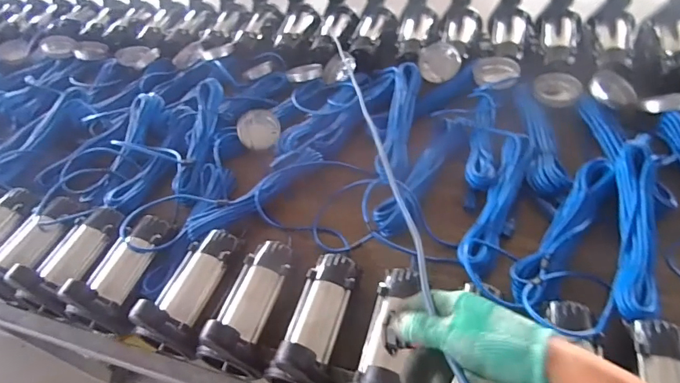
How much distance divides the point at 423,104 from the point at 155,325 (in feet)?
2.630

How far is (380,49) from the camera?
1205 millimetres

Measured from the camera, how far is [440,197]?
2.928 feet

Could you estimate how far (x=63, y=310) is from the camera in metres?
0.776

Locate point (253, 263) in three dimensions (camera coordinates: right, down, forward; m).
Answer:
(-0.161, 0.135, 0.781)

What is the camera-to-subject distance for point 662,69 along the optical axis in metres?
0.998

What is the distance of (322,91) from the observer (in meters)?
1.130

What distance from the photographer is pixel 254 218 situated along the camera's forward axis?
2.900ft

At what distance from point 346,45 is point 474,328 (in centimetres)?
102.0

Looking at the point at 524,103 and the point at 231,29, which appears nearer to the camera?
the point at 524,103

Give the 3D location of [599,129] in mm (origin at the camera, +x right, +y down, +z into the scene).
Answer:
(580, -139, 935)

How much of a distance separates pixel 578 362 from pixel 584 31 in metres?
1.024

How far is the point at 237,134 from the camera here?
1038 mm

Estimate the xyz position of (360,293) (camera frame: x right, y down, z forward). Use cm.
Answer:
(4.2, 20.7, 84.8)

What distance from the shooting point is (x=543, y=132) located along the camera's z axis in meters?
0.959

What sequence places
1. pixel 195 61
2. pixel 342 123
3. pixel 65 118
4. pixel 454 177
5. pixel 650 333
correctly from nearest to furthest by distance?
pixel 650 333
pixel 454 177
pixel 342 123
pixel 65 118
pixel 195 61

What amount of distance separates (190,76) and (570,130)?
104.6 cm

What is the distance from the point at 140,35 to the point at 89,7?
13.88 inches

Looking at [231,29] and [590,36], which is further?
[231,29]

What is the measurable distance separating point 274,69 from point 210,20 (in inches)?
13.68

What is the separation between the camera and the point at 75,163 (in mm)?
1068

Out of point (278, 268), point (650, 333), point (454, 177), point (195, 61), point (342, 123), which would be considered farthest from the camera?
point (195, 61)

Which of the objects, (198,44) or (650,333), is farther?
(198,44)
